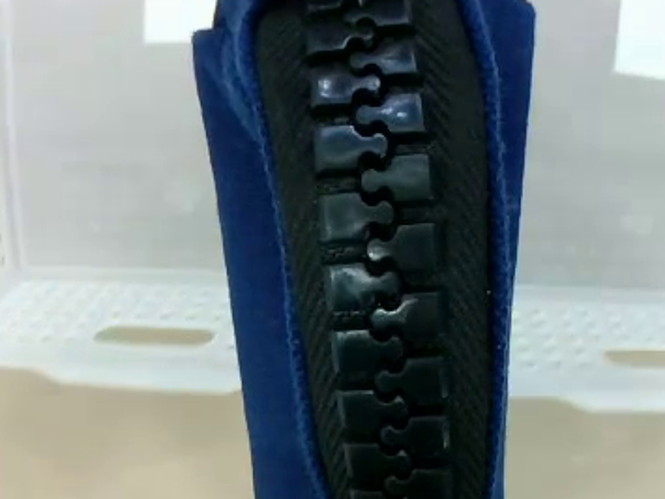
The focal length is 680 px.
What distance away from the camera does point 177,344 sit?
267 mm

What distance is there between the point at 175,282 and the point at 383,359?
0.851 feet

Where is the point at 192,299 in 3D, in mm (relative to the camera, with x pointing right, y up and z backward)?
(-64, -22, -304)

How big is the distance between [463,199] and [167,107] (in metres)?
0.25

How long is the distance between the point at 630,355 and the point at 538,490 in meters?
0.12

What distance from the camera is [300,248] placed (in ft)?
0.24

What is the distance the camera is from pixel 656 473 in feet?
1.10

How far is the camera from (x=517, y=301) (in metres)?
0.30

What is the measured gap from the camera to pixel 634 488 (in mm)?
340

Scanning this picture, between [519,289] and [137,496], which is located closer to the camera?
[519,289]

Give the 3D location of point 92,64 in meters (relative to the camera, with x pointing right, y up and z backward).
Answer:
(-0.113, 0.088, -0.299)

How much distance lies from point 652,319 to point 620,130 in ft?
0.29

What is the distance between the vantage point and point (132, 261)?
324mm

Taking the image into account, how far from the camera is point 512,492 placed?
34.6 cm

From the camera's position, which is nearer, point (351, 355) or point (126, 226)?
point (351, 355)

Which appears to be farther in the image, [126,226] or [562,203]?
[126,226]

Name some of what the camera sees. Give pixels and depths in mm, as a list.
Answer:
- pouch (364, 231): 72 mm

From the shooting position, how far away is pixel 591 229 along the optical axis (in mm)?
299
